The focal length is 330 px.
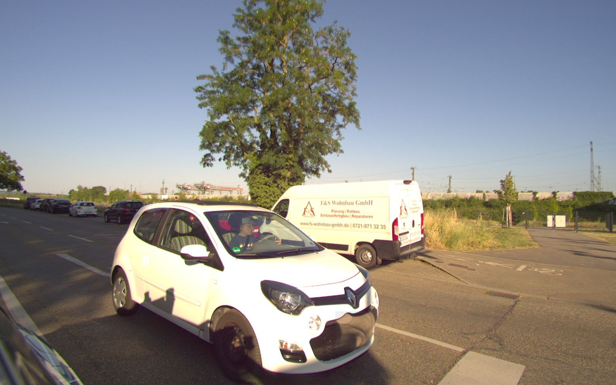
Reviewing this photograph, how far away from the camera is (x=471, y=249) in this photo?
12.8 meters

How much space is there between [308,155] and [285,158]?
5.05 ft

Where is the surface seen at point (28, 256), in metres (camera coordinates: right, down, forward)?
(-7.13, 1.59, 8.26)

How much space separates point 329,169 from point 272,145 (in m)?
4.22

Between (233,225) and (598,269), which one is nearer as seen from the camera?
(233,225)

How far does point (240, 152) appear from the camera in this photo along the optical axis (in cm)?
2585

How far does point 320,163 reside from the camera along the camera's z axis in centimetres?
2079

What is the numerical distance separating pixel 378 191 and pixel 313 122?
476 inches

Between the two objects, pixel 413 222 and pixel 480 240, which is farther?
pixel 480 240

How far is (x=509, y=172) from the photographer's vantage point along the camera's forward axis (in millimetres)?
33122

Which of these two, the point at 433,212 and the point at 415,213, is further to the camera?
the point at 433,212

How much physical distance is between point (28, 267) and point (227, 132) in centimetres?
1732

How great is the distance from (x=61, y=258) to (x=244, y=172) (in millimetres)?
15938

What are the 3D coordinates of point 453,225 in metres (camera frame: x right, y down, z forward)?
(6.45, 1.42, 14.53)

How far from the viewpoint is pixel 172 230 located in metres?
4.04

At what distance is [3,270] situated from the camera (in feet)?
21.6

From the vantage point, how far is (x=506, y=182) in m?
32.5

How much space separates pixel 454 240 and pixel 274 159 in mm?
11477

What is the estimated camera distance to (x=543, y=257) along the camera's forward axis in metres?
11.3

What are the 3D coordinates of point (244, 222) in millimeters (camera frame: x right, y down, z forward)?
(-825, 375, 4215)

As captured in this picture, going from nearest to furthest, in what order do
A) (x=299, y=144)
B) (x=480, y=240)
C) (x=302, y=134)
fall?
1. (x=480, y=240)
2. (x=302, y=134)
3. (x=299, y=144)

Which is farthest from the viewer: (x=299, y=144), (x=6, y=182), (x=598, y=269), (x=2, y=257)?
(x=6, y=182)

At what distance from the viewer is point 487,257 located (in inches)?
438
